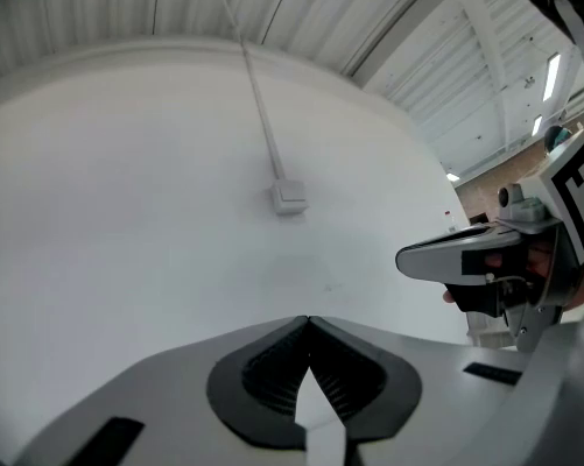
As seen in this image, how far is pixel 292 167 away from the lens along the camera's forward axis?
1.721 feet

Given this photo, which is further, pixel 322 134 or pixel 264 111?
pixel 322 134

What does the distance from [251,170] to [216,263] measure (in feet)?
0.863

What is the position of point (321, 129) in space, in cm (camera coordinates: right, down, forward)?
(11.6, -43.5, 66.5)

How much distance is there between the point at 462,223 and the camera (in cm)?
113.6

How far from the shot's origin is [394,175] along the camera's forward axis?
797mm

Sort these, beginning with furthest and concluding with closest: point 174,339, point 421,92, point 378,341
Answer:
point 421,92 > point 174,339 > point 378,341

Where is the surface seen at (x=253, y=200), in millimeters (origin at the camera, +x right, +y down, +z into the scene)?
(-98, -81, 438)

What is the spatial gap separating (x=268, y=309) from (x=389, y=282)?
41.8 centimetres

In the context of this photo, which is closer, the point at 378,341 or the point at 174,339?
the point at 378,341

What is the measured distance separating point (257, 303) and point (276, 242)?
5.80 inches

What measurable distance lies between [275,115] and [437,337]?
1.130 metres

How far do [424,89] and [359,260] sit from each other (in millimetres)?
2212

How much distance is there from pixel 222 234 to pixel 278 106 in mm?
562

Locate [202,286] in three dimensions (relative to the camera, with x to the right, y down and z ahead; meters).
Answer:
(-0.182, 0.107, 0.333)

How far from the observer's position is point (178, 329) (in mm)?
288

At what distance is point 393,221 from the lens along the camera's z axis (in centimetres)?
65.2

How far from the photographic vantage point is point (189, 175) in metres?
0.394

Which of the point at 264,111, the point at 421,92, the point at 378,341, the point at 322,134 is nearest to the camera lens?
the point at 378,341

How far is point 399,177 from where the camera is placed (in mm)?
815

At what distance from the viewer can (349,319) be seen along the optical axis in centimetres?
42.7

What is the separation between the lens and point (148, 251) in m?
0.311
